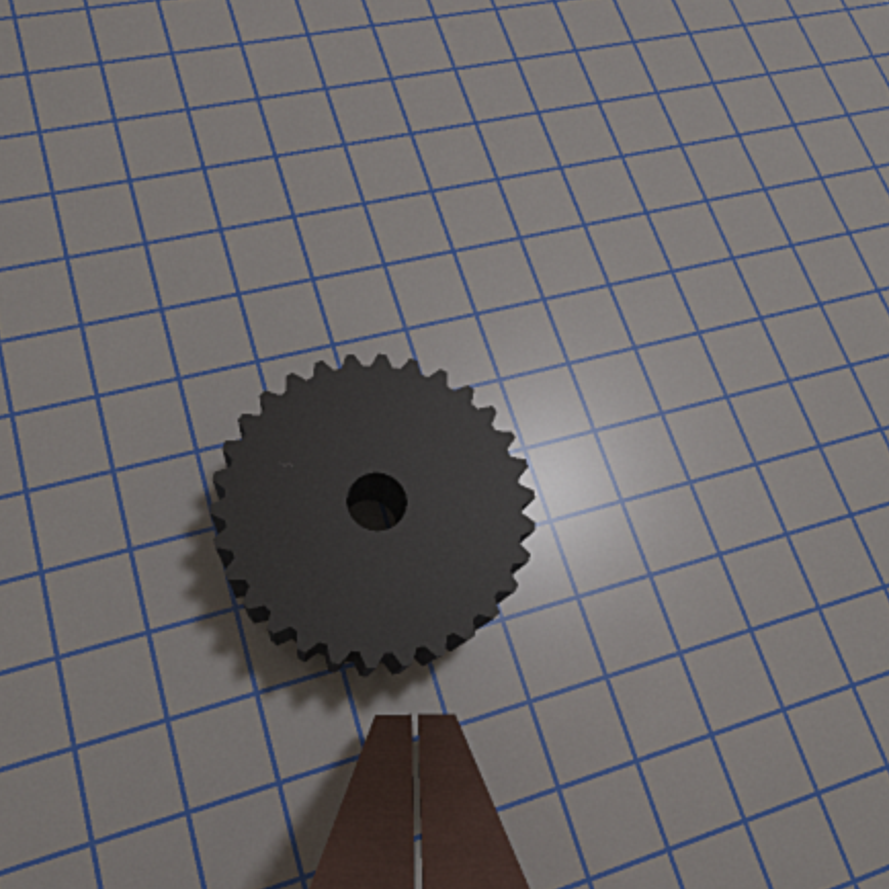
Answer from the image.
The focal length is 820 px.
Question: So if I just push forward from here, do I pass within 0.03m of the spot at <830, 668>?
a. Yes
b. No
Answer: b

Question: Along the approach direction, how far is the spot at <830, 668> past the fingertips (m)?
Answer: 0.018m.

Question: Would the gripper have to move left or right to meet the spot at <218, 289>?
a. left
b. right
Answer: a

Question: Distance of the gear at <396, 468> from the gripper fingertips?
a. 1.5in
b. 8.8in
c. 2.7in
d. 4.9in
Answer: a

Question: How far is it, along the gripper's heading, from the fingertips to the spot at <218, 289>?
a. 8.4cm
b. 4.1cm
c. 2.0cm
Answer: b

